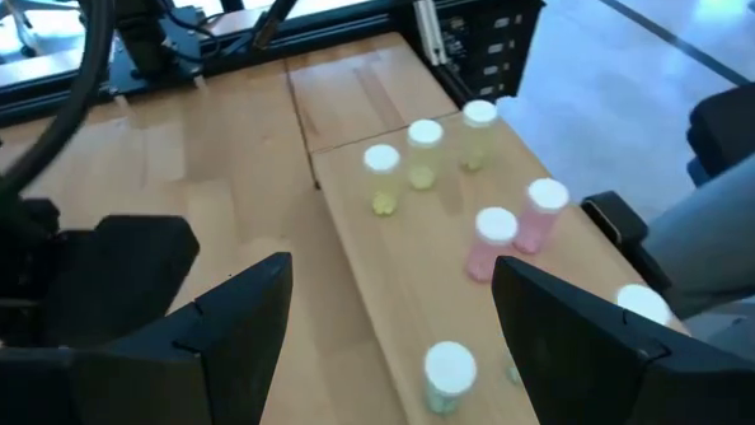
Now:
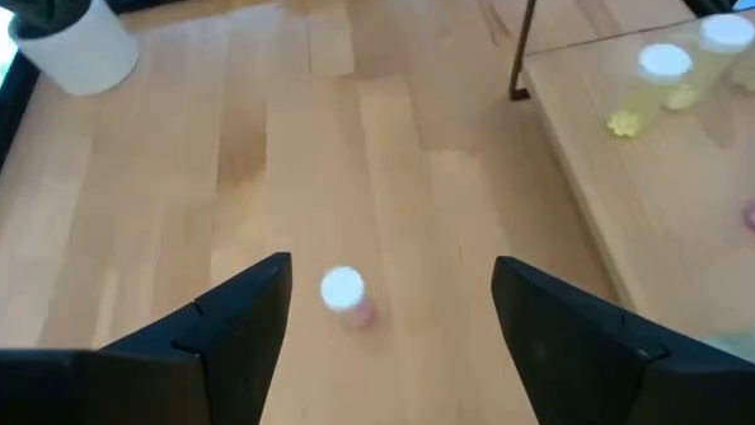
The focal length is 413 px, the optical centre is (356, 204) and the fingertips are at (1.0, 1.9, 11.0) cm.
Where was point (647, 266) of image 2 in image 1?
[396, 322]
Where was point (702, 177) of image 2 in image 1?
[438, 241]
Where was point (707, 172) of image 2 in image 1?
[442, 237]
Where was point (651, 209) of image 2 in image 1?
[401, 273]
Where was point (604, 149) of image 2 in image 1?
[368, 227]
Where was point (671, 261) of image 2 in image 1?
[414, 315]
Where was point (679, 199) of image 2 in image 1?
[421, 261]
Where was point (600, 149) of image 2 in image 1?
[365, 227]
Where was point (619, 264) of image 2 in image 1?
[375, 323]
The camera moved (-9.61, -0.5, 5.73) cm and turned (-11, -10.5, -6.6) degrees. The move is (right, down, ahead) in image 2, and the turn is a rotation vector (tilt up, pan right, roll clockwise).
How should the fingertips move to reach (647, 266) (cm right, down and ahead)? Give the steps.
Same point in image 1: (396, 322)
Lens distortion: small
With the camera's turn undone = (396, 322) rotated by (11, 10.5, 6.6) degrees = (462, 250)
Disparity in x = 462 - 647 = -185 px
Pixels from centre = 462 - 356 = 106 px
Depth = (focal length · move right - pixels from centre · move ahead) / disparity = (413 · (-9.61) - 106 · 5.73) / (-185) = (-3968.93 - 607.38) / (-185) = -4576.31 / (-185) = 24.7 cm
Right of the camera ≈ 17.6 cm
Down from the camera ≈ 3.8 cm
From the fingertips = (right, down, depth) - fingertips = (17.6, 3.8, 24.7) - (1.0, 1.9, 11.0) = (16.6, 1.9, 13.7) cm
Between the fingers? no
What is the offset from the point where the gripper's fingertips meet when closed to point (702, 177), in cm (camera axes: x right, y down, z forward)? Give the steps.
Same point in image 1: (438, 241)
Lens distortion: small
With the camera's turn undone = (438, 241) rotated by (11, 10.5, 6.6) degrees = (520, 176)
Disparity in x = 520 - 702 = -182 px
Pixels from centre = 520 - 356 = 164 px
Depth = (focal length · move right - pixels from centre · move ahead) / disparity = (413 · (-9.61) - 164 · 5.73) / (-182) = (-3968.93 - 939.72) / (-182) = -4908.65 / (-182) = 27.0 cm
Right of the camera ≈ 22.9 cm
Down from the camera ≈ -1.8 cm
From the fingertips = (right, down, depth) - fingertips = (22.9, -1.8, 27.0) - (1.0, 1.9, 11.0) = (21.9, -3.7, 16.0) cm
Between the fingers? no
